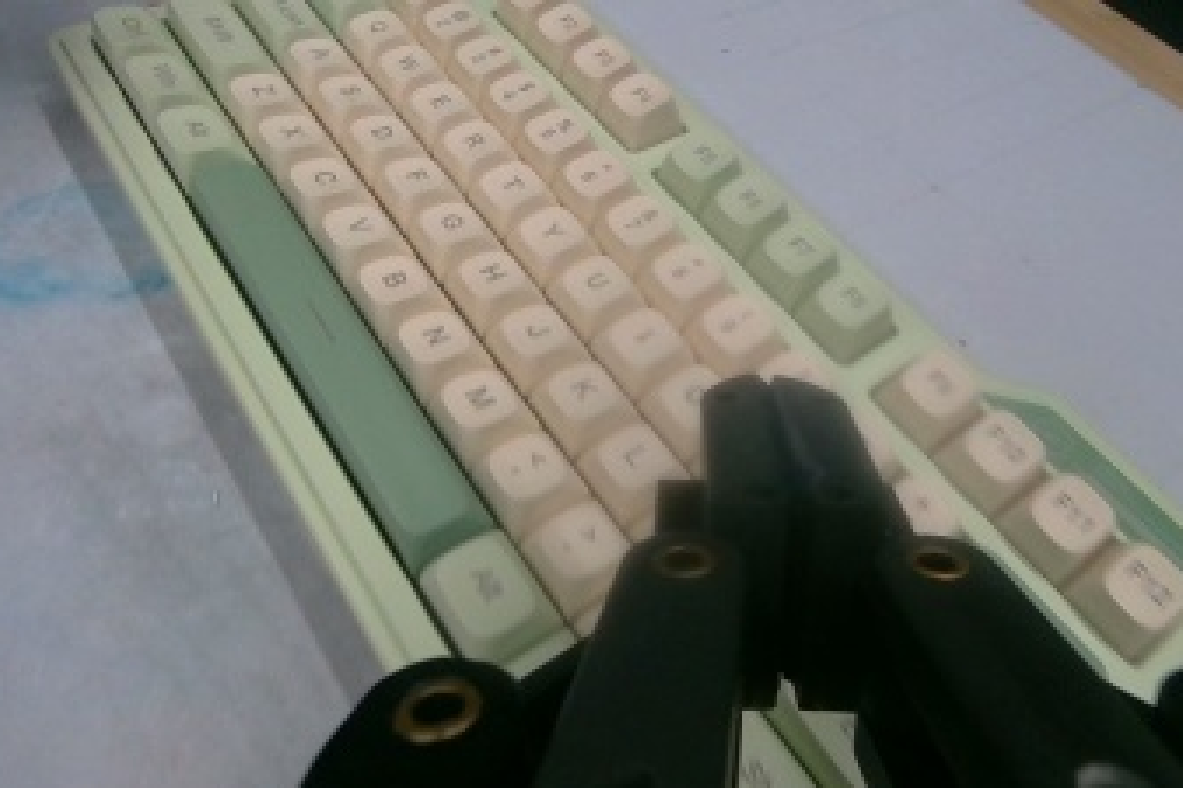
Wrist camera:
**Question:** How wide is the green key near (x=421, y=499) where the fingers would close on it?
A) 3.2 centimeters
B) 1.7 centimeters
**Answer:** B

